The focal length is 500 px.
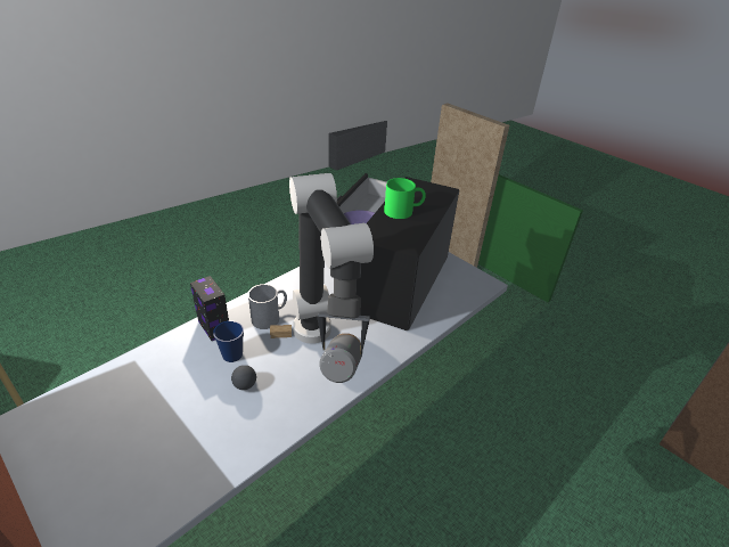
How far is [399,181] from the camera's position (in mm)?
1573

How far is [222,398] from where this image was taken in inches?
52.78

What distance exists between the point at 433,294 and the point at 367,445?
0.928 metres

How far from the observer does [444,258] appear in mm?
1840

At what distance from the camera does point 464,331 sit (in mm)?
2894

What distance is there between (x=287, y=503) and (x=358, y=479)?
1.012 feet

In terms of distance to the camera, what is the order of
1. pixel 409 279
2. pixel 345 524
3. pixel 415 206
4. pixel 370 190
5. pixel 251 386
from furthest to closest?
pixel 345 524 > pixel 370 190 > pixel 415 206 > pixel 409 279 > pixel 251 386

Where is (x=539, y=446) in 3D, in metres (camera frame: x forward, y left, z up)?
(2.315, -0.806, -0.795)

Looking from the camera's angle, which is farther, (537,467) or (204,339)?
(537,467)

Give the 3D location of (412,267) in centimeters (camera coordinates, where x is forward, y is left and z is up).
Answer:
(142.3, -13.7, 1.8)

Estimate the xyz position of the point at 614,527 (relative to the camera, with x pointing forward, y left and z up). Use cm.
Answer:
(203.4, -101.2, -102.6)

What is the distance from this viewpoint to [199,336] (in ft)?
4.969

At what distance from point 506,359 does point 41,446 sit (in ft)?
7.132

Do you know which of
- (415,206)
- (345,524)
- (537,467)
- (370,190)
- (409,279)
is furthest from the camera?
(537,467)

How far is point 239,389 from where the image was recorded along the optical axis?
4.392 feet

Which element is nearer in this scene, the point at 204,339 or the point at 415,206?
the point at 204,339

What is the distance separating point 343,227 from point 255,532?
145.4 cm

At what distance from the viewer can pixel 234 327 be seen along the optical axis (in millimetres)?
1444

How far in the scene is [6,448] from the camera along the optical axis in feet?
3.931

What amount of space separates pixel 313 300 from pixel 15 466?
0.806 metres

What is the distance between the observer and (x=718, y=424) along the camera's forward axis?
209.9cm

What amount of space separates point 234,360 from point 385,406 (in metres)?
1.191

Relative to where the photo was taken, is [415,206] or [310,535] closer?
[415,206]
